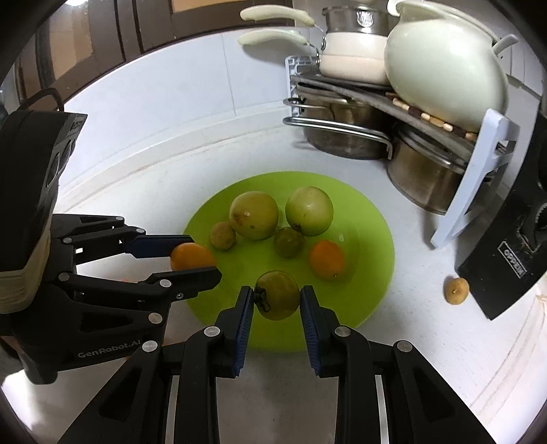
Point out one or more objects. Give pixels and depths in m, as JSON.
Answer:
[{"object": "small green fruit", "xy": [278, 300], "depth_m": 0.109}, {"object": "green plate", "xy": [376, 239], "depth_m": 0.196}]

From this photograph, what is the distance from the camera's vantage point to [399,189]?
0.27 m

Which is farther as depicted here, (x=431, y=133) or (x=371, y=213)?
(x=371, y=213)

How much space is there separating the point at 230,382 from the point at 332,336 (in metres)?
0.12

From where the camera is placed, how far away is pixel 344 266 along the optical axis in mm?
191

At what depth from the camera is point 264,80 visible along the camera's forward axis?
36.4 centimetres

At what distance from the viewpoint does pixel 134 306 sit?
86 mm

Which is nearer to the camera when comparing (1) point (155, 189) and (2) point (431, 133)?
(2) point (431, 133)

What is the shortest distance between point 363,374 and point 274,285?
6.8 centimetres

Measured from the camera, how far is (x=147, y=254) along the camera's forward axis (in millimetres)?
143

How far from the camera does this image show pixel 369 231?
0.20m

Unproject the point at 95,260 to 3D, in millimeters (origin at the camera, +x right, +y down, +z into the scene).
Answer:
(-274, 39, 231)

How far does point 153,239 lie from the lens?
0.14 meters

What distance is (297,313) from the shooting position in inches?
6.34

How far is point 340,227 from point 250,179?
0.13 m

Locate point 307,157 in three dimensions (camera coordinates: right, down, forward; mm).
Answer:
(53, -132, 341)

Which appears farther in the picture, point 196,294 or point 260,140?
point 260,140

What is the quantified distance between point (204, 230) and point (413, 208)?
0.886ft
